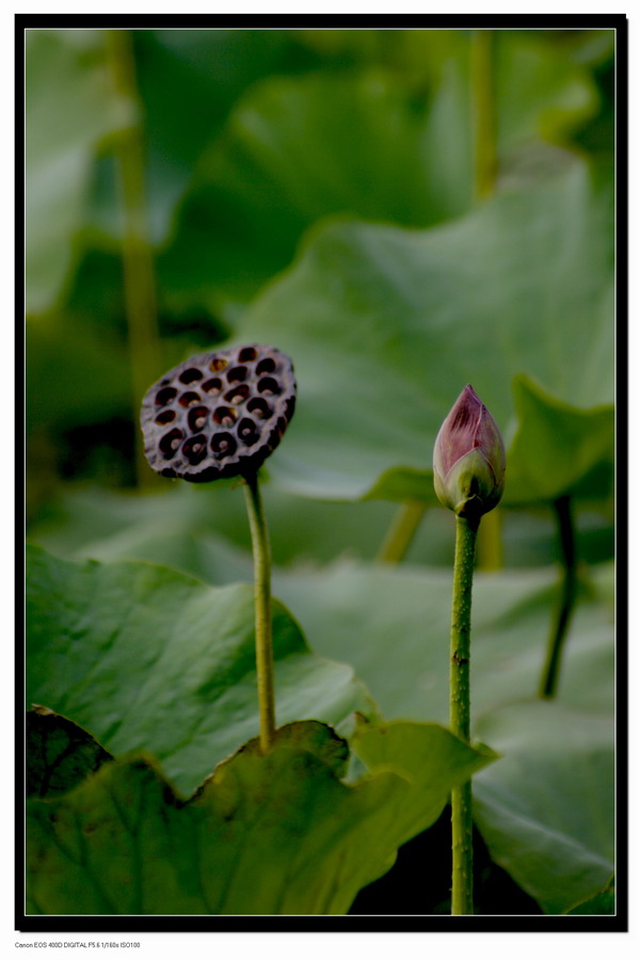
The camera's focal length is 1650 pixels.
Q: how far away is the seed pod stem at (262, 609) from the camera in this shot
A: 98.0 cm.
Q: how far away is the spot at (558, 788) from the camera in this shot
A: 125.6 cm.
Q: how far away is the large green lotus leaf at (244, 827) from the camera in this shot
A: 94.4 cm.
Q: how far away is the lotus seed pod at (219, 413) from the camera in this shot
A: 95.8 cm.
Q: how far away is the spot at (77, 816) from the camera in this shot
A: 94.4 cm.
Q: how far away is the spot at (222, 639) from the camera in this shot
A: 113.7 cm.
